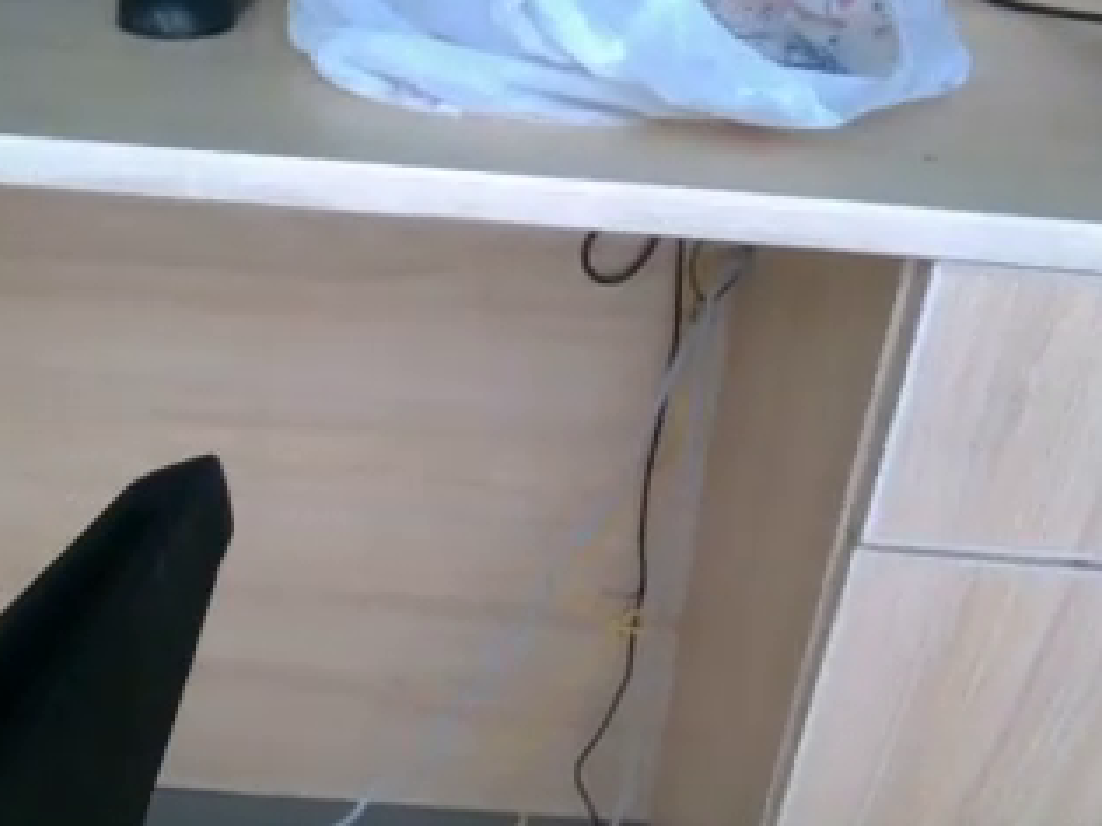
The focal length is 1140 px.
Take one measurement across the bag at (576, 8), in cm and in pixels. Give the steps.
Real span ≈ 27.9 cm
Edges: (292, 8), (946, 8)
Span in pixels = 946 − 292 = 654 px
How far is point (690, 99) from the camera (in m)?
0.378
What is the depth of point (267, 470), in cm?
102.0
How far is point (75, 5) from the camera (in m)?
0.531
